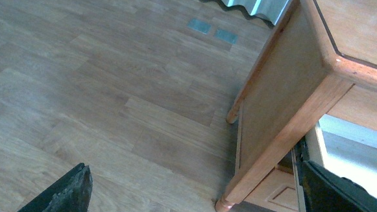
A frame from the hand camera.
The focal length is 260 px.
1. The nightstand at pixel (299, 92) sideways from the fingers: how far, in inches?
Right: 7.8 inches
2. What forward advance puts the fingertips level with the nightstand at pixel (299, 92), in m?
0.298 meters
